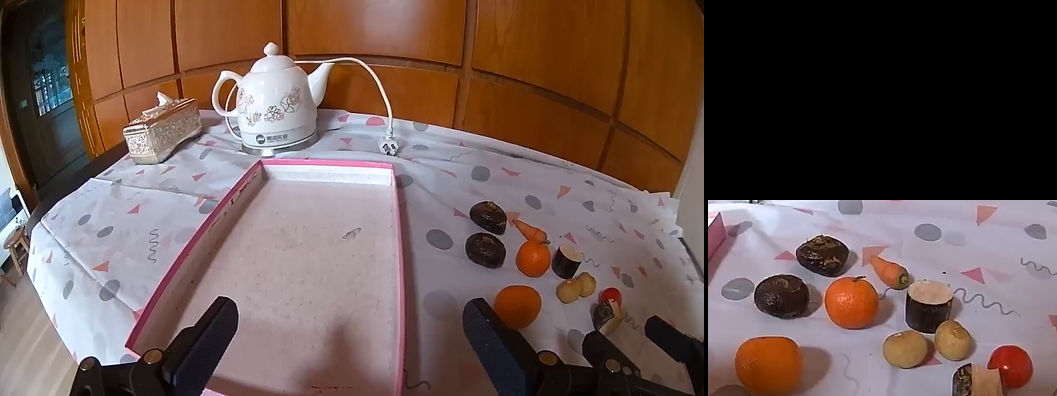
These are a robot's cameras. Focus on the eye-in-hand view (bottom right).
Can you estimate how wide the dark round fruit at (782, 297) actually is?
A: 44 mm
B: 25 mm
A
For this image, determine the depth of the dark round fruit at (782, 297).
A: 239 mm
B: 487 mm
A
